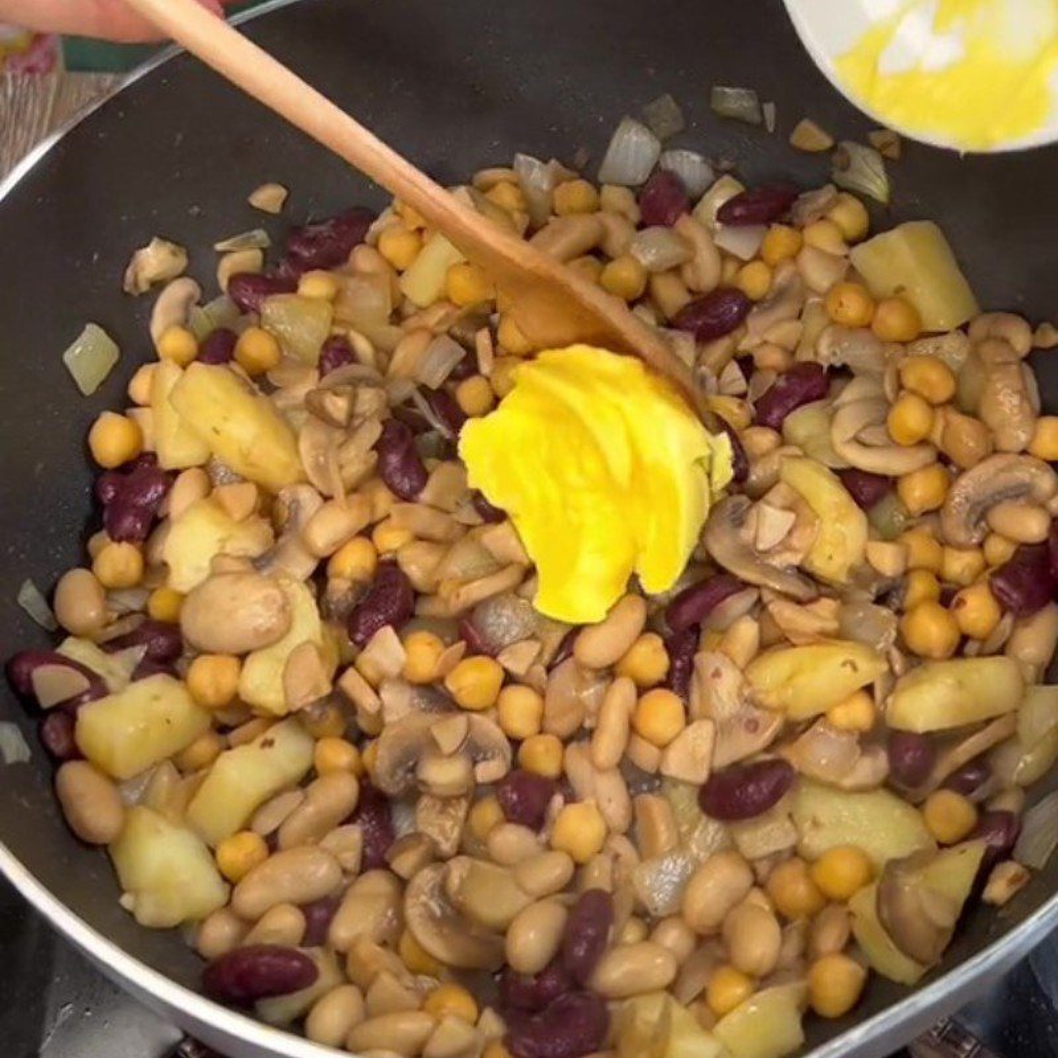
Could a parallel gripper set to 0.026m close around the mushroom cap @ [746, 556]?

yes

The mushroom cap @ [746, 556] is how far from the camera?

around 0.455m

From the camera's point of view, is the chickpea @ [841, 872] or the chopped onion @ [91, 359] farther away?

the chopped onion

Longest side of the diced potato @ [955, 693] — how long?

around 0.025m

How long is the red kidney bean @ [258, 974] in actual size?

around 0.019m

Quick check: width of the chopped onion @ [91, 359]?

around 0.010m

